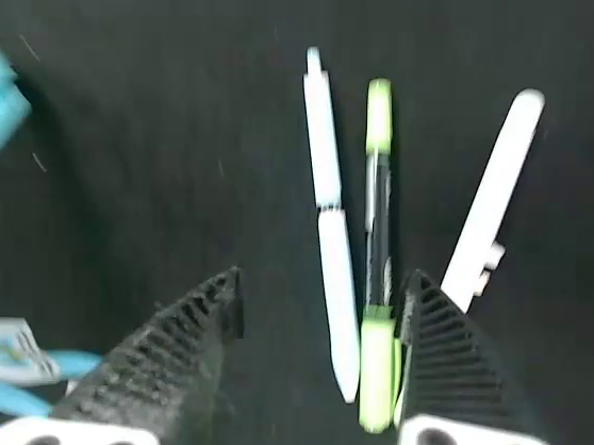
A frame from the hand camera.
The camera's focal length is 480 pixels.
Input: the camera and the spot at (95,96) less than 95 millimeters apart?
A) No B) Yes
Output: A) No
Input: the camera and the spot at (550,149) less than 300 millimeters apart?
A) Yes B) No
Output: A) Yes
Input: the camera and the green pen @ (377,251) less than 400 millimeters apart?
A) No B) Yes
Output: B) Yes
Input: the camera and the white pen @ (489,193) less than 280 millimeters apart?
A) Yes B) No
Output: A) Yes
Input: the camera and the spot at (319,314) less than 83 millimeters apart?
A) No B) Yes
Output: A) No
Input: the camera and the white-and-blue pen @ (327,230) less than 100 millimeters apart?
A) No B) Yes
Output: A) No
